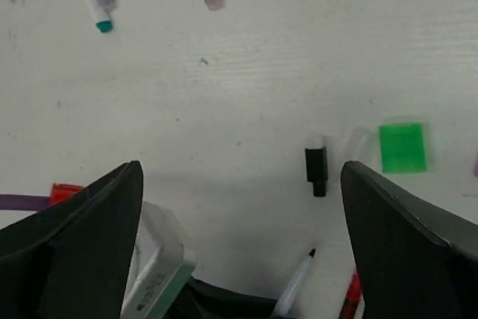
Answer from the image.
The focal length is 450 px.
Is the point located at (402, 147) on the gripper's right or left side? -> Right, no doubt.
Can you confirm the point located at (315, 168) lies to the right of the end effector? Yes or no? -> yes
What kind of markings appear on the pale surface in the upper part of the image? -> Small scattered specks and smudges
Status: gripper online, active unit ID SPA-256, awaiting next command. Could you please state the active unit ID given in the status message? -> The active unit ID is SPA-256.
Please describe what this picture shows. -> The picture shows two dark gripper fingers over a whitish surface on which markers, a bright green square and several other small items are scattered.
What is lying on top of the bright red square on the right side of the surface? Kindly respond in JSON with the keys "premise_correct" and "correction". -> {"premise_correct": false, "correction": "The square on the right side is bright green, not red, and nothing is seen lying on top of it."}
